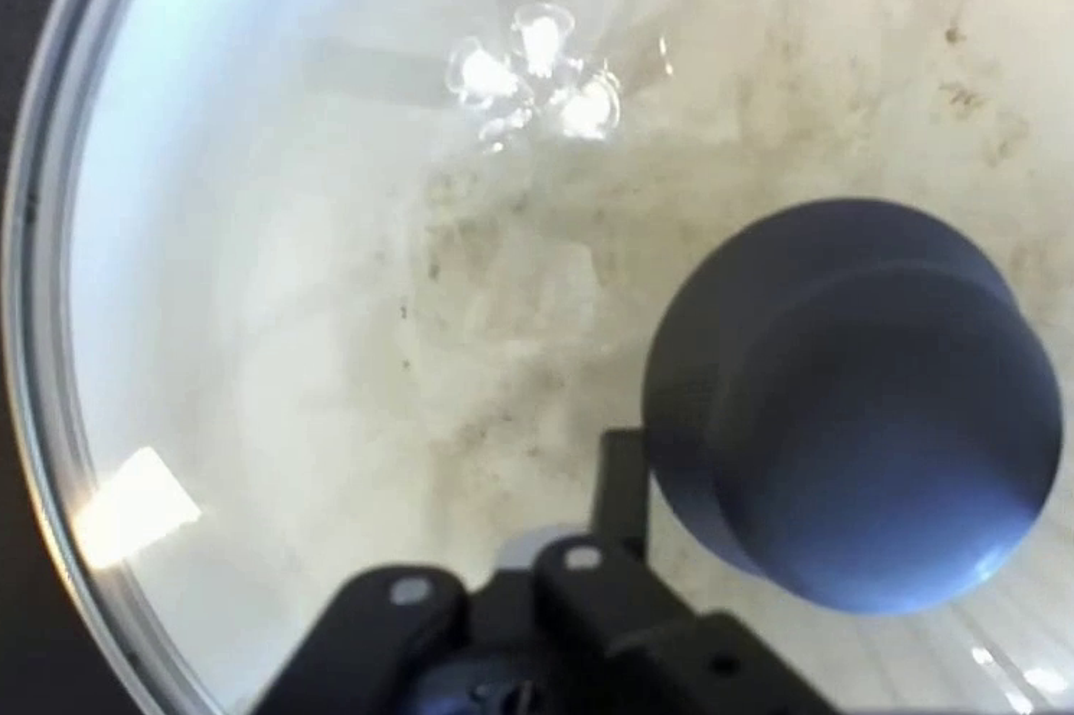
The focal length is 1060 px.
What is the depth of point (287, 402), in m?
0.252
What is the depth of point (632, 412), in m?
0.266
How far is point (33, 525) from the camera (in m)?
0.251
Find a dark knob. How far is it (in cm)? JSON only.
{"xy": [882, 436], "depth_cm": 15.0}
